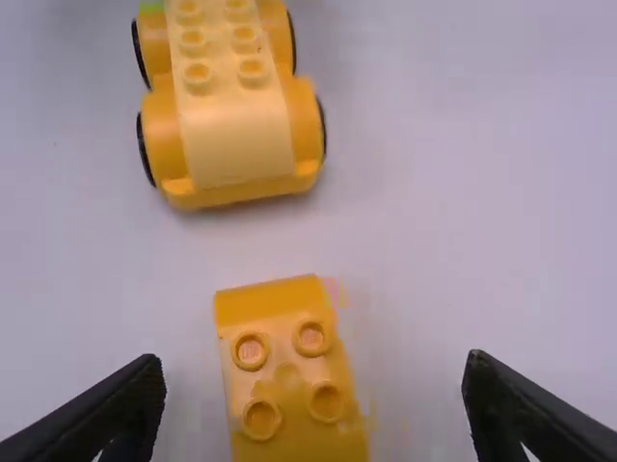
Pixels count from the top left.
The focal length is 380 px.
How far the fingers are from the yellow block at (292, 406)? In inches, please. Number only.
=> 0.4
